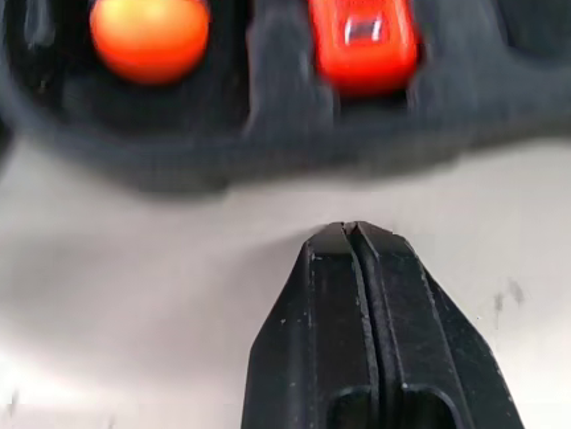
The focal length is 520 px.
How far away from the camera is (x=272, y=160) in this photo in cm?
9.2

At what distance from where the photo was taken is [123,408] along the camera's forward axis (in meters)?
0.10

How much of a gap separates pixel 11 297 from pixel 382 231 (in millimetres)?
78

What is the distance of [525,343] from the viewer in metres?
0.10

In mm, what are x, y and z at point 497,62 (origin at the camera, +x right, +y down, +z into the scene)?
(39, -28, 95)

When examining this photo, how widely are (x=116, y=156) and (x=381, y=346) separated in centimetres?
5.5

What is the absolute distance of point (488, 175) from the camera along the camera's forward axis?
0.11 m

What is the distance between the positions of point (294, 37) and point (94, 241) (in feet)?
0.19

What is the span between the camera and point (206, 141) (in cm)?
9.4

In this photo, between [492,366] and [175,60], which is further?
[175,60]

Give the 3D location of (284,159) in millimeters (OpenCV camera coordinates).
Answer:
(0, -10, 92)

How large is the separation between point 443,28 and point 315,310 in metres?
0.06

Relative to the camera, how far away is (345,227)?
10.1 centimetres

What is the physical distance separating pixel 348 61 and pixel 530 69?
3.3cm

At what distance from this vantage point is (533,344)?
97 millimetres

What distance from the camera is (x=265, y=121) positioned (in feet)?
0.31

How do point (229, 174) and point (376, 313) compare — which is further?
point (229, 174)

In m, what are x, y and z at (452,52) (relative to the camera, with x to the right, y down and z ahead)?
(0.031, -0.031, 0.097)

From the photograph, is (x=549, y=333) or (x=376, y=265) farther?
(x=549, y=333)

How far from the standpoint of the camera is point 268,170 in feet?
0.31

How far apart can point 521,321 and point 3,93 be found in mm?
103
